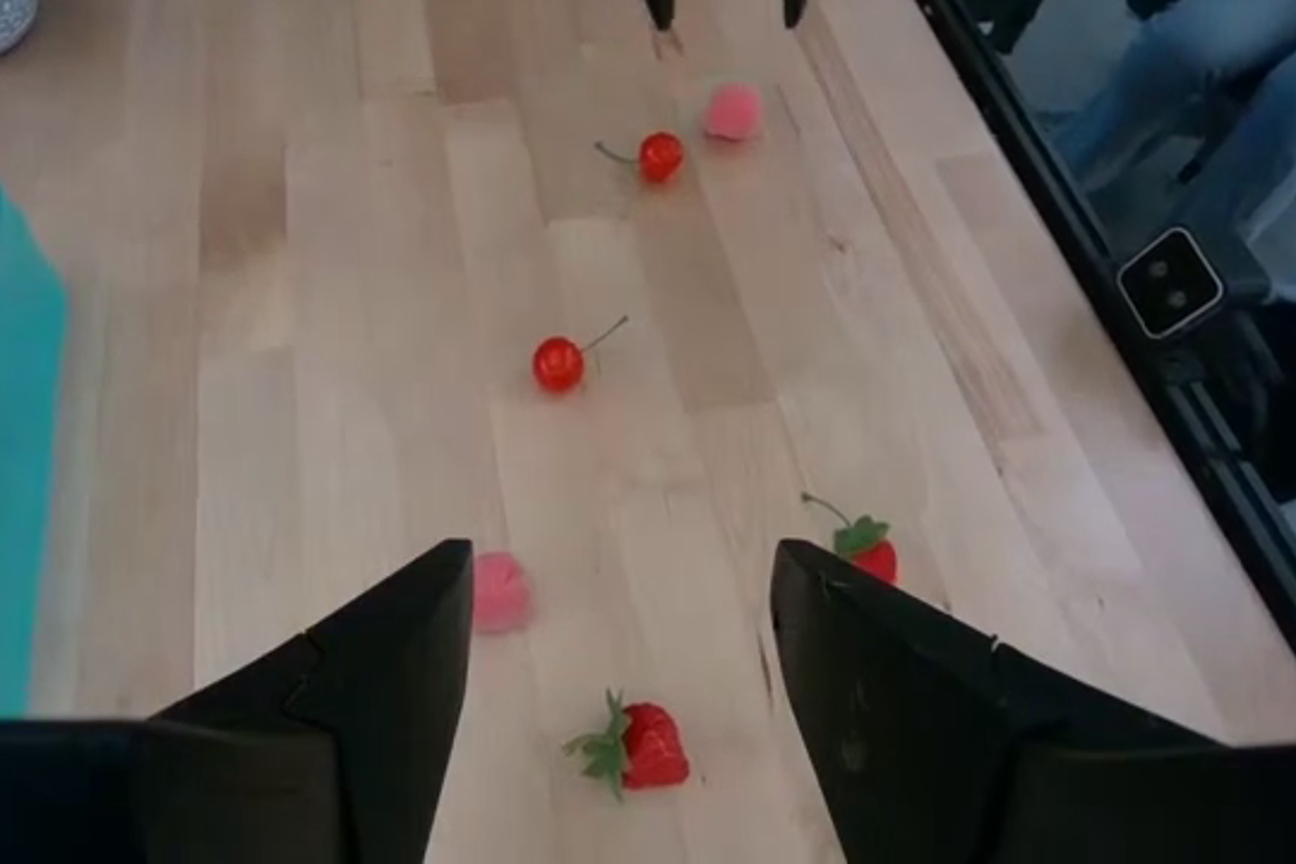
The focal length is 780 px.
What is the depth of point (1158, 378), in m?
0.388
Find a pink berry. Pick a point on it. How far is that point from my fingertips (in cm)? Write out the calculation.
Where the fingertips would meet: at (628, 575), depth: about 11.0 cm
Pink berry: at (498, 572), depth: about 32.2 cm
Forward = object depth - fingertip depth = 32.2 - 11.0 = 21.2 cm
Right of the fingertips: about -3.4 cm
Down from the fingertips: about 3.6 cm
Total distance = sqrt(forward^2 + right^2 + down^2) = sqrt(21.2^2 + (-3.4)^2 + 3.6^2) = 21.8 cm
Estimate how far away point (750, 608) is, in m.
0.341
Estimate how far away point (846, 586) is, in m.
0.086
